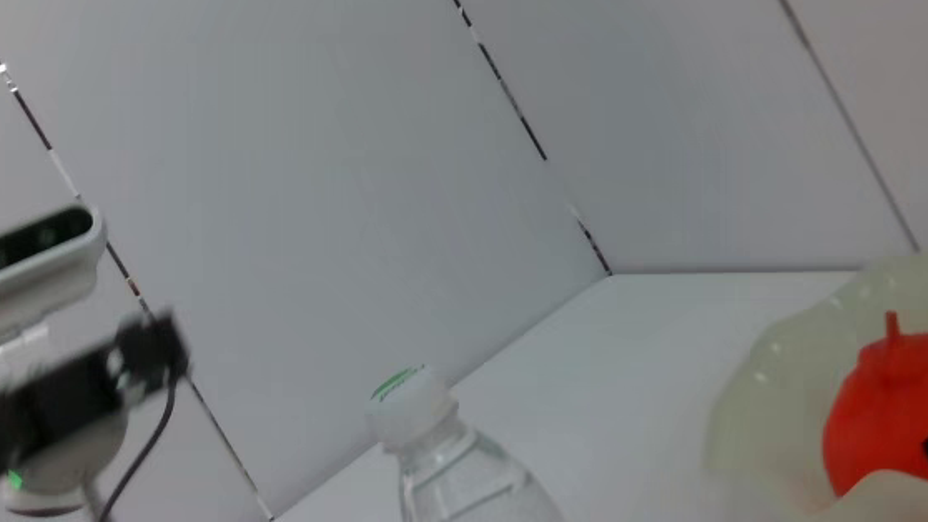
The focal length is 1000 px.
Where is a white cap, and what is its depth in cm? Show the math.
Pixel: (414, 401)
Endpoints: (371, 429), (443, 381)
Span in the image = √((443 - 371)² + (429 - 381)²) = 87 px
Actual span ≈ 3.2 cm
Distance = focal length · actual span / span in the image = 1000 · 3.2 / 87 = 36.8 cm
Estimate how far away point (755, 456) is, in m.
0.482
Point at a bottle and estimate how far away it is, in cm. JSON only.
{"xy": [458, 476], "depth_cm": 37.7}
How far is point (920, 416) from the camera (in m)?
0.415
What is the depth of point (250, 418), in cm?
90.0
